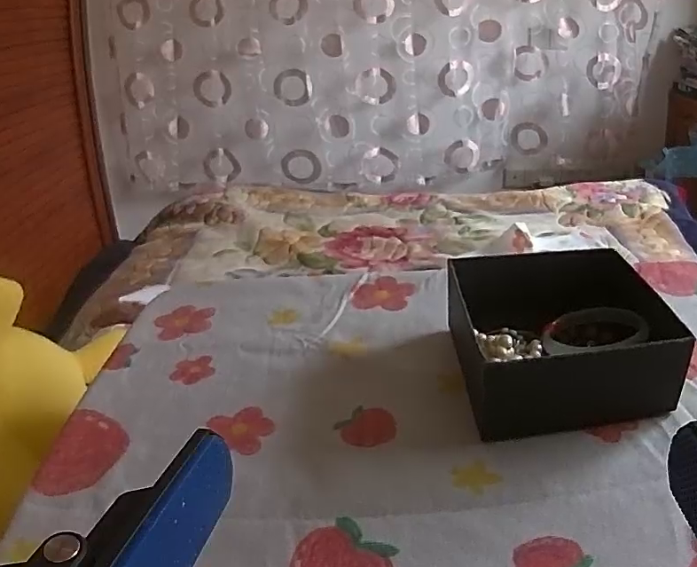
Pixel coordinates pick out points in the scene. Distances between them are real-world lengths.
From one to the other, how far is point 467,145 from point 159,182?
128.9 centimetres

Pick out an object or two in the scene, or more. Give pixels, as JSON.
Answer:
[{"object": "dark ring-shaped bangle", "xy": [596, 328]}]

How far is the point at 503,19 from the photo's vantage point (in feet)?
6.138

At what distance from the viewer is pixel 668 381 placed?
0.271 meters

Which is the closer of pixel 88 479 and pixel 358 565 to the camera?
pixel 358 565

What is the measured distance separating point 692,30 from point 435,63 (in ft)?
3.708

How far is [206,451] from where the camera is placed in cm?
10.6

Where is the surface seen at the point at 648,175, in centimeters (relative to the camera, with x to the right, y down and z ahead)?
(110.3, -40.9, 178.2)

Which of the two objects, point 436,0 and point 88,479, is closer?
point 88,479

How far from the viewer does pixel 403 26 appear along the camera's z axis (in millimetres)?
1906

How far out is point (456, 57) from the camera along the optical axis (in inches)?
76.83

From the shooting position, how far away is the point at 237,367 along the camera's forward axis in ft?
1.250

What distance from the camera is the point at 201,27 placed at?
1.913m

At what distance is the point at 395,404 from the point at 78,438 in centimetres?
21.1

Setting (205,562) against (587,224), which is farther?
(587,224)

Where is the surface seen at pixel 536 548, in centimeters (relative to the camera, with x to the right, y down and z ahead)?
(8.2, 12.5, 22.2)

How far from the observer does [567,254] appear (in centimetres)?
36.8

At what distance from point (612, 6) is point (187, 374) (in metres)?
2.163
